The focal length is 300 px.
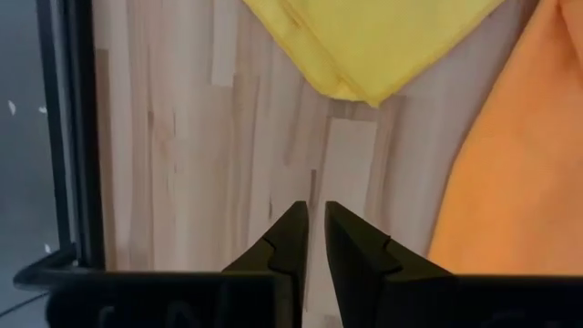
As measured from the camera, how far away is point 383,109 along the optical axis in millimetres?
258

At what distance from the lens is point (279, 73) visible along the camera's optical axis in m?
0.270

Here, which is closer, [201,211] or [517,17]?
[517,17]

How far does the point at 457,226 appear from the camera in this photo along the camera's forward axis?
250mm

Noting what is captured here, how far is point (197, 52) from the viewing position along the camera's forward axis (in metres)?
0.281

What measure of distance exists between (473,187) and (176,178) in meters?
0.283

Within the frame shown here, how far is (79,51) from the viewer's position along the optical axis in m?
0.291

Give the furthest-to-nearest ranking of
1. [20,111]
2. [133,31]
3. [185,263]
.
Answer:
[20,111], [185,263], [133,31]

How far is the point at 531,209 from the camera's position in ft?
0.762

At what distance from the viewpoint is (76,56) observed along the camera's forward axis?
0.954ft

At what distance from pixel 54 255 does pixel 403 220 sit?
39.5cm

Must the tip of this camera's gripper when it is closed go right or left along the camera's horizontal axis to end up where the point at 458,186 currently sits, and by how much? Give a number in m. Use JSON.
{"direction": "right", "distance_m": 0.129}

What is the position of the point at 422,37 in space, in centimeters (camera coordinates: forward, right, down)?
(24.1, 10.6, -10.6)

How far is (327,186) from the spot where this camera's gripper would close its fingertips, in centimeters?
17.4

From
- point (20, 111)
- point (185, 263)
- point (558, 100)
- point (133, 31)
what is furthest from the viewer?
point (20, 111)

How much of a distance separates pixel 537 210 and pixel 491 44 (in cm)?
13.7

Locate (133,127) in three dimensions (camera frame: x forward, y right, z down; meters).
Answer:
(0.310, -0.170, -0.042)

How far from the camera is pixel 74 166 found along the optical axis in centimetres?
31.5

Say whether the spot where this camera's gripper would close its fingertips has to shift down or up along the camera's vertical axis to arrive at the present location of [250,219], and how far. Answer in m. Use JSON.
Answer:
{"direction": "down", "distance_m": 0.035}

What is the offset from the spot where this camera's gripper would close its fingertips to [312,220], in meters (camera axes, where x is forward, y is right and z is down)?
(0.182, 0.009, 0.033)

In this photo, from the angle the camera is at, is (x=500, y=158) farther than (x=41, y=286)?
No

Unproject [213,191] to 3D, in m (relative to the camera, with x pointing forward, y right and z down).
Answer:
(0.307, -0.083, 0.026)

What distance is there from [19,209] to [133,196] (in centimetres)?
167.6

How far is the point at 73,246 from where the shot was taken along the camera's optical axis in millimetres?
333

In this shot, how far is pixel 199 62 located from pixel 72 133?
0.160 m

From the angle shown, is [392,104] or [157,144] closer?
[392,104]

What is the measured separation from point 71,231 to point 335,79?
0.334 metres
